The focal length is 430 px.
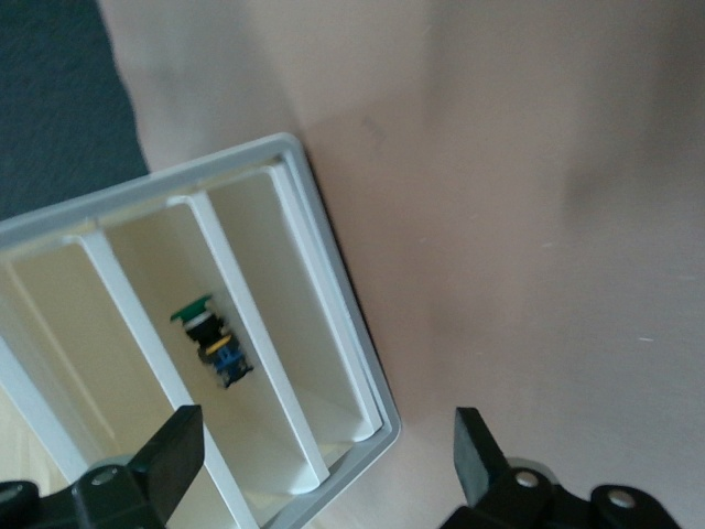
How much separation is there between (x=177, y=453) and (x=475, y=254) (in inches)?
7.08

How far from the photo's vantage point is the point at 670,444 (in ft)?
0.659

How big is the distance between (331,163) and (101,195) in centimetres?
15.0

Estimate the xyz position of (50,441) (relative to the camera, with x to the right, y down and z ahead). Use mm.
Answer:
(-174, 98, 241)

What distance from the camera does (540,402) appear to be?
0.253 metres

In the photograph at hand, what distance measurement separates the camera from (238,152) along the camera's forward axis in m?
0.295

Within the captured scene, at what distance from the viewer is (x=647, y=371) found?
7.66 inches

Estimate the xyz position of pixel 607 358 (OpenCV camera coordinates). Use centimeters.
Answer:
(12.3, 4.4, 20.8)

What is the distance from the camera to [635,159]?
0.538 feet

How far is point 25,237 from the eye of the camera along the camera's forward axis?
227mm

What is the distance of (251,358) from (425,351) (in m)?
0.148

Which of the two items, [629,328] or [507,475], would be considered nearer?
[507,475]

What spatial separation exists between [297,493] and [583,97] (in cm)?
33.9

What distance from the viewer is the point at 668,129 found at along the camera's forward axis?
0.152 meters

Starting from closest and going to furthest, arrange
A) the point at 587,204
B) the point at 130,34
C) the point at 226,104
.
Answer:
1. the point at 587,204
2. the point at 226,104
3. the point at 130,34

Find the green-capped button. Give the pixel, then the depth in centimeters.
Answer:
(212, 343), 37.1 centimeters

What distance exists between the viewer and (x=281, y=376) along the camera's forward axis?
0.326 metres

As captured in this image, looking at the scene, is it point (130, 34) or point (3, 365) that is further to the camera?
point (130, 34)
